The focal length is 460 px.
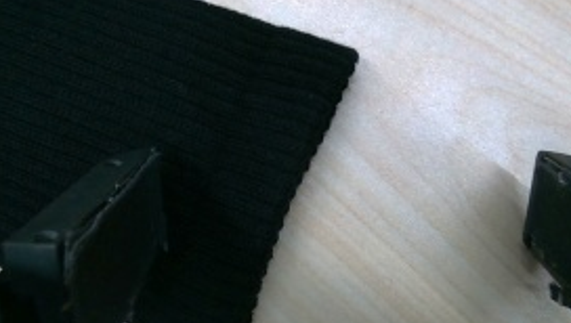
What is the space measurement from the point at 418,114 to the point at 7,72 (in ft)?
0.300

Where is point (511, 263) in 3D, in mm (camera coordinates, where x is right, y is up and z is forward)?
(51, -23, 101)

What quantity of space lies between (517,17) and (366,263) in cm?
7.1

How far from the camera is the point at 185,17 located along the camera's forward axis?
111mm

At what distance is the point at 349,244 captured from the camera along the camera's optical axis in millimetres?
103

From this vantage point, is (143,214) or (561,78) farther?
(561,78)

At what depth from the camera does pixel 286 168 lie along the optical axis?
0.103m

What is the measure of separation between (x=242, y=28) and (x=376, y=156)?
4.4cm

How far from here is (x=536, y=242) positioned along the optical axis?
0.086 meters

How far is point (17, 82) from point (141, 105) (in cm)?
2.7

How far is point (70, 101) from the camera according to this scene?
0.315 feet

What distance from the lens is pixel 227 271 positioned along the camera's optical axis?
3.52 inches

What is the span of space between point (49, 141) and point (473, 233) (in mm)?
93

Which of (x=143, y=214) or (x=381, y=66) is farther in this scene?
(x=381, y=66)

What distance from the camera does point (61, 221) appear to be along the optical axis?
0.213ft

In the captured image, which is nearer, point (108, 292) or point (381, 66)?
point (108, 292)

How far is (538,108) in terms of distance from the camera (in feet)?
0.347

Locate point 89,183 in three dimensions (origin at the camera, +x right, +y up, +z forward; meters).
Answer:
(-0.032, -0.004, 0.075)

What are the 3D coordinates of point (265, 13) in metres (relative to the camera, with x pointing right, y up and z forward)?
(-0.005, 0.037, 0.113)

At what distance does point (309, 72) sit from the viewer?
0.337ft

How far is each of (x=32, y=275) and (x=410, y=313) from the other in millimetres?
75
